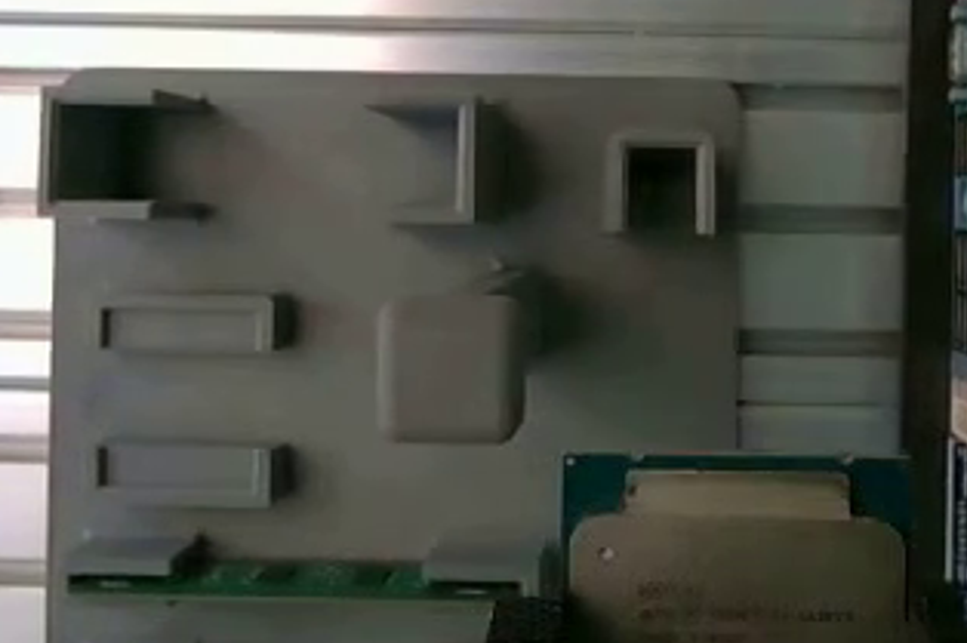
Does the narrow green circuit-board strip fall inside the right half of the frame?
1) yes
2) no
2
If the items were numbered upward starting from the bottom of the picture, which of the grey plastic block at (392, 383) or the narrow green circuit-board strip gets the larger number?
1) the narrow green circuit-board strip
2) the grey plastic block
2
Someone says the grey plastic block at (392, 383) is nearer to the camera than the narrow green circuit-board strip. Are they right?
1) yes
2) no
1
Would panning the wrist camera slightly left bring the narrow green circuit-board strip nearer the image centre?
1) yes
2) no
1
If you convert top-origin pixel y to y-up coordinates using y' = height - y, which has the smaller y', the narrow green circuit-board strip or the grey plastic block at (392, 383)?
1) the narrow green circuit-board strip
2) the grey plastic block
1
